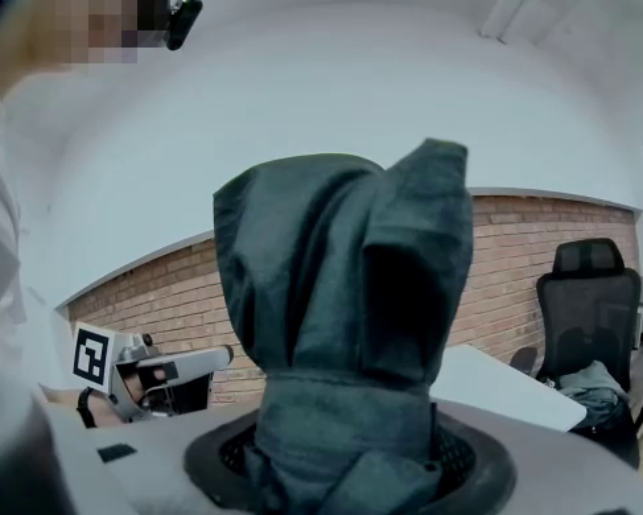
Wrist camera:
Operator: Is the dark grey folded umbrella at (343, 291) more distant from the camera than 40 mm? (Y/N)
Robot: Y
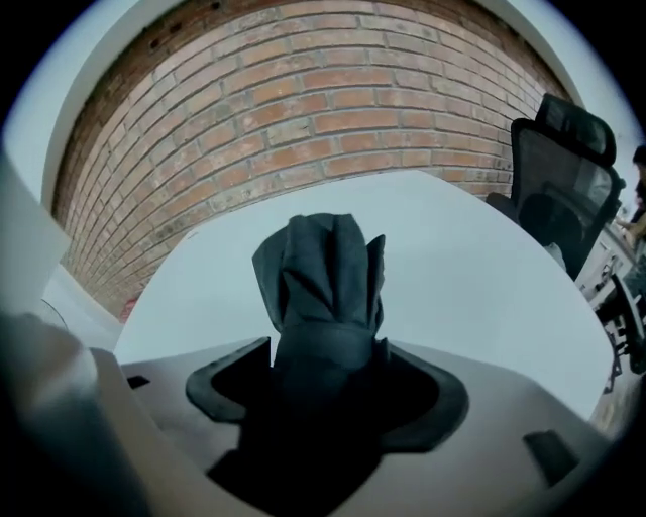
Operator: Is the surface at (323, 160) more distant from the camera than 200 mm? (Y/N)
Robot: Y
